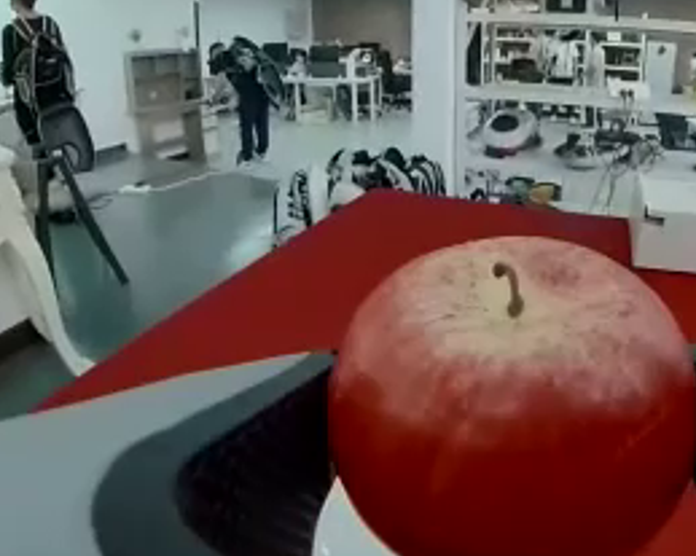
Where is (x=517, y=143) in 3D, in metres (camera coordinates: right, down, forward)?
(0.942, -0.754, 2.101)

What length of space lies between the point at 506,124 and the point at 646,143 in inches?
33.86

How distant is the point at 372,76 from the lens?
5199 millimetres

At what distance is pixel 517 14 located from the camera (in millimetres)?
1622

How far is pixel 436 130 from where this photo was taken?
7.007 ft

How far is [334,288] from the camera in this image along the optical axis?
0.450m

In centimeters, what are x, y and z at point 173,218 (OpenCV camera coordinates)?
(-112.2, -33.0, 271.8)

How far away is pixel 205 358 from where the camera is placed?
37.9cm

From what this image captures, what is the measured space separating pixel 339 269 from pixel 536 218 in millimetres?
280

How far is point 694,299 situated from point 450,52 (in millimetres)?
1972

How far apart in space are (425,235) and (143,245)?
7.368 ft

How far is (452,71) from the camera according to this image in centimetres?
193.1

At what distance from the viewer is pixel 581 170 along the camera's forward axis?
1.757m

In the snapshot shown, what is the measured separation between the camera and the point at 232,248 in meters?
2.325

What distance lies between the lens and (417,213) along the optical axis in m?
0.592

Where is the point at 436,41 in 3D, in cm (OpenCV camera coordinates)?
(39.9, -123.2, 187.4)
